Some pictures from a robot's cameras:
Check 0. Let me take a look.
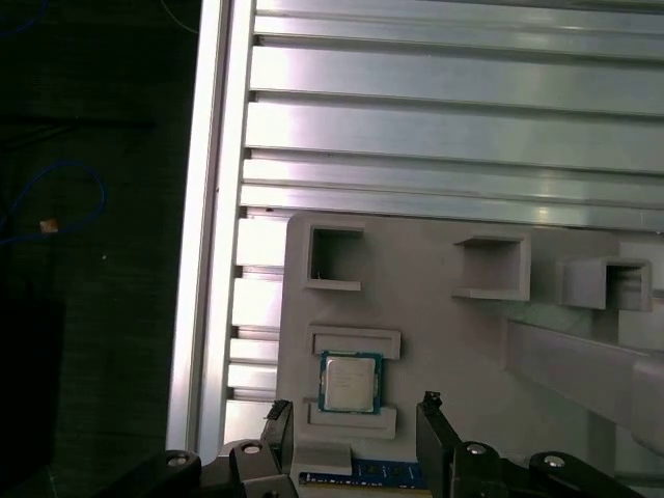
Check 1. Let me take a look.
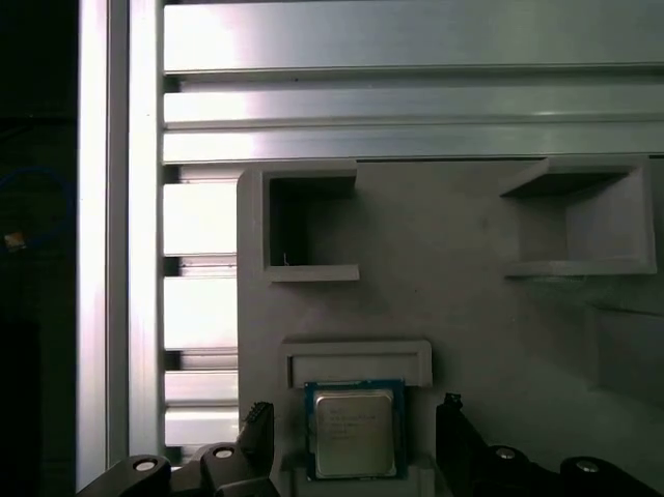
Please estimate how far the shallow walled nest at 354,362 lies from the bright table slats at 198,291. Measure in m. about 0.073 m
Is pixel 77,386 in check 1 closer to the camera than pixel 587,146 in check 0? yep
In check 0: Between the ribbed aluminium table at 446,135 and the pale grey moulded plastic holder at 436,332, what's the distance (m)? about 0.131 m
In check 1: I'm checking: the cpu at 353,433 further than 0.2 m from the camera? nope
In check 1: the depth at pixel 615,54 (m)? about 0.177 m
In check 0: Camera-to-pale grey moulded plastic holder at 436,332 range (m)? about 0.264 m
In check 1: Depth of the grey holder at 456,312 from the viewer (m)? about 0.167 m
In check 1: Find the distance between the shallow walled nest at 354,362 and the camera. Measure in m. about 0.157 m
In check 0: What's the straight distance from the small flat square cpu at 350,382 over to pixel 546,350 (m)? about 0.111 m
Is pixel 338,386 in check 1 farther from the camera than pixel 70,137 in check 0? nope
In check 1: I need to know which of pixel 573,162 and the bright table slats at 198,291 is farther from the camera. the bright table slats at 198,291
